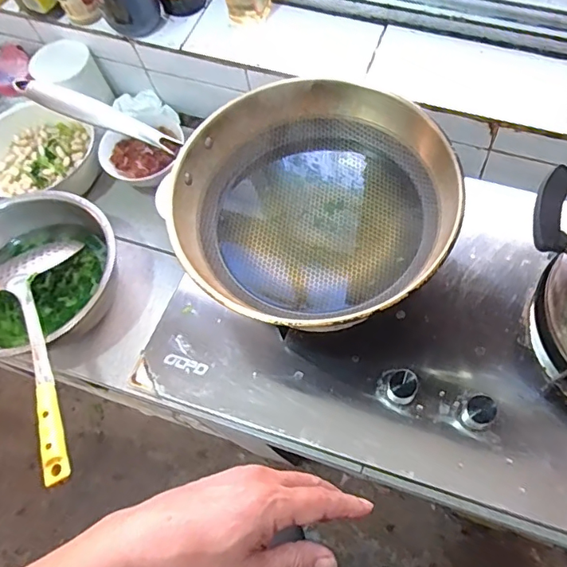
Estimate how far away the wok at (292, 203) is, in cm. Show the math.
Opposite edges: (154, 200), (466, 198)
Actual size ≈ 36.6 cm
Size in the image = √((466 - 154)² + (200 - 198)²) = 312 px
Focal length ≈ 490 px
Distance = focal length × actual size / size in the image = 490 × 36.6 / 312 = 57.5 cm
